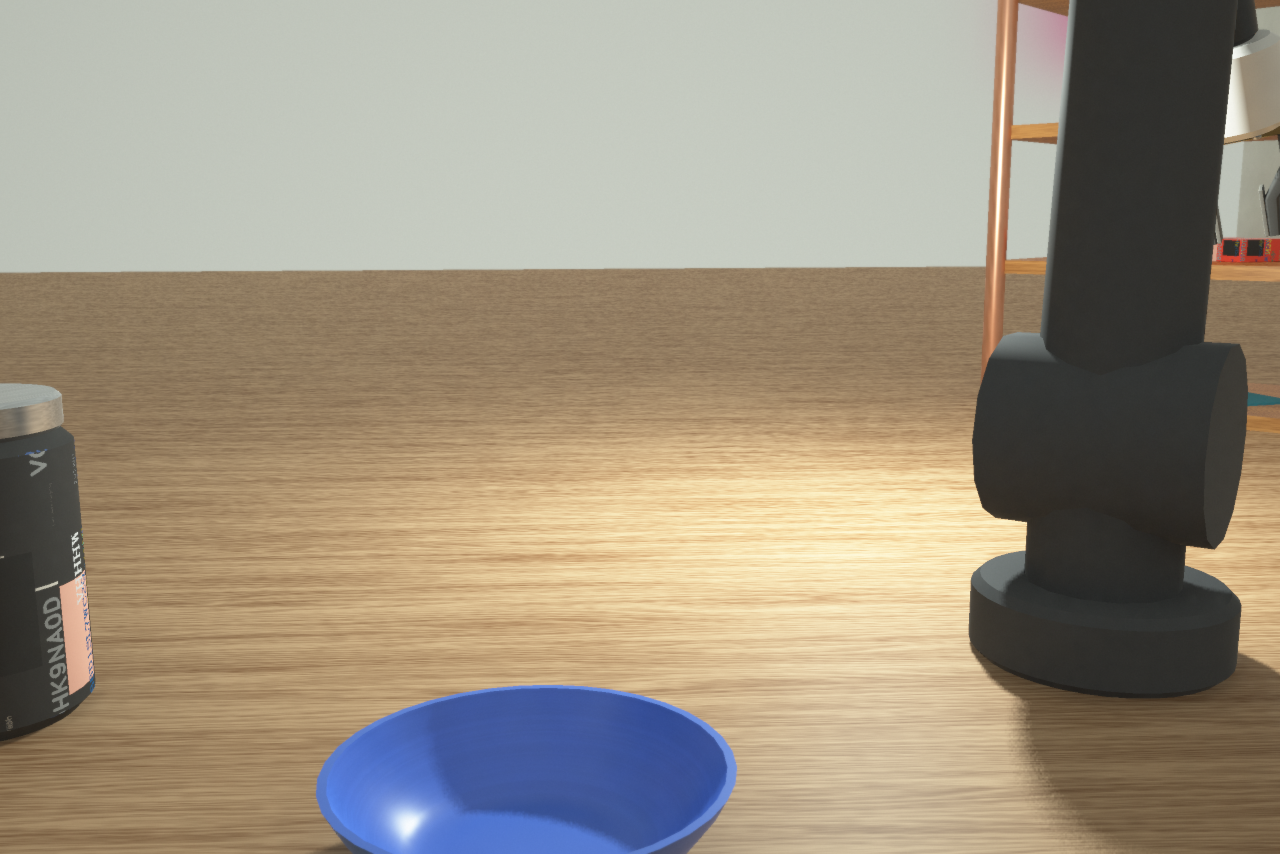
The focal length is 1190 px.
Looking at the point at (91,528) and the point at (1081,347), what sits nearer the lens is the point at (1081,347).
Looking at the point at (523,718) and the point at (1035,596), the one further back is the point at (1035,596).
Along the camera's viewing axis, the point at (1129,416) is 49.1 cm out.
Measured from the camera, the point at (81,590) is 48.9 cm away.
Measured point to point, the point at (81,590) and the point at (1035,596) are 40.4 cm apart.
